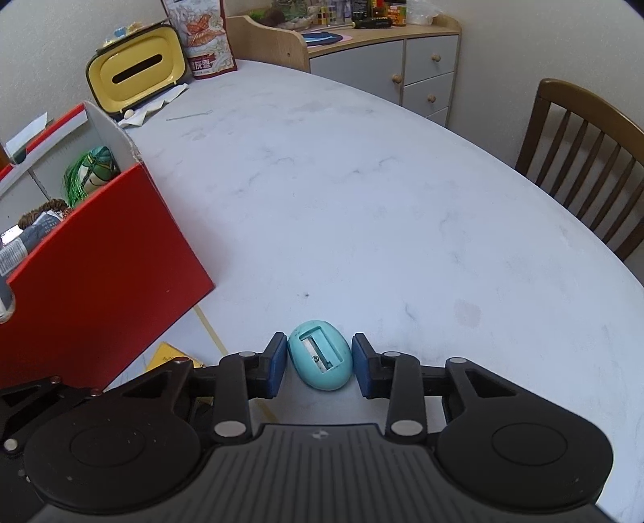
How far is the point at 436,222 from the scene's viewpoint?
22.2cm

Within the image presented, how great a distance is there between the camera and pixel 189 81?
484 mm

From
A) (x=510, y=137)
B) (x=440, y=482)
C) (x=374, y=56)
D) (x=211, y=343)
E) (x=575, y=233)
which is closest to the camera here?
(x=440, y=482)

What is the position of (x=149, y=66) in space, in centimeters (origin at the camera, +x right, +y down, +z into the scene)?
(-31.1, -36.9, 39.4)

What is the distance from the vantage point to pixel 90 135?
268mm

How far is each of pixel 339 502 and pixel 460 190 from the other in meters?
0.26

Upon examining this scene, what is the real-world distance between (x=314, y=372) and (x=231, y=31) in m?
0.70

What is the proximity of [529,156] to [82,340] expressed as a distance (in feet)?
3.08

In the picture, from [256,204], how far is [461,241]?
0.17m

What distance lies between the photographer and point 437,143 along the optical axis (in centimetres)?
28.3

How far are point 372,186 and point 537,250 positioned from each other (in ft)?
0.50

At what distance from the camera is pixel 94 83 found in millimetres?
339

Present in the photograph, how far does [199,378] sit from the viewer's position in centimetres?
8.5

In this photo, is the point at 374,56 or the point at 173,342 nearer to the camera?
the point at 173,342

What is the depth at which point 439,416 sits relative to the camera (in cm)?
13.1

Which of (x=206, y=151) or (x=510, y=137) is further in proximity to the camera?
(x=510, y=137)

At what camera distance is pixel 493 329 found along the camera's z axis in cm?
16.9

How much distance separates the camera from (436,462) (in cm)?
4.5

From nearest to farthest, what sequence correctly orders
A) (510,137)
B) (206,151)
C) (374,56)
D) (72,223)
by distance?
(72,223)
(206,151)
(374,56)
(510,137)

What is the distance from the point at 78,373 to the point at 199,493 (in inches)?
6.96

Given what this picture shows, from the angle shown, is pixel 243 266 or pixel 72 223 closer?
pixel 72 223

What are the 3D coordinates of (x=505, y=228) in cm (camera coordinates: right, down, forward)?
(15.5, -3.2, 21.4)

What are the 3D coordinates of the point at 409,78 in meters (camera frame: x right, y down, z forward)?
(0.234, -0.487, 0.640)
